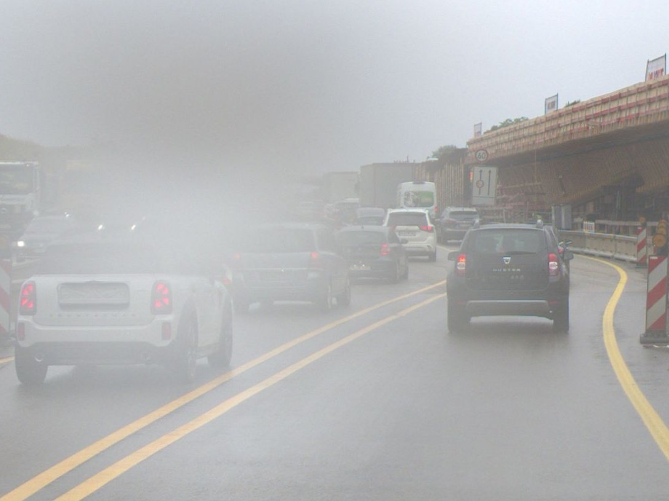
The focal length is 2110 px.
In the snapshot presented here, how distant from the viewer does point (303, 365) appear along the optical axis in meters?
23.9

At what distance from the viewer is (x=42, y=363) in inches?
811

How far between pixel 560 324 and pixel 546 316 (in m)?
1.96

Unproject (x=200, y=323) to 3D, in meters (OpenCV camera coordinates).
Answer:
(-1.32, 0.71, 20.76)

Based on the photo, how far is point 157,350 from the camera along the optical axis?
2064 centimetres

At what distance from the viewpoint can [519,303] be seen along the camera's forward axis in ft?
98.9

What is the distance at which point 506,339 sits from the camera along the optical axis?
29.1 m

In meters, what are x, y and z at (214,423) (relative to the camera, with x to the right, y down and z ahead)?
(-0.98, 1.40, 17.15)

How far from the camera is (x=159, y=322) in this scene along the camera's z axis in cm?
2067

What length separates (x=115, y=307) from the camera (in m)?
20.6

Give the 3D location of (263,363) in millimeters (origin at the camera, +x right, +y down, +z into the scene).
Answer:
(-822, 1308, 24518)

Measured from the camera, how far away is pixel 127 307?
67.8ft

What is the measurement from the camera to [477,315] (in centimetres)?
3030
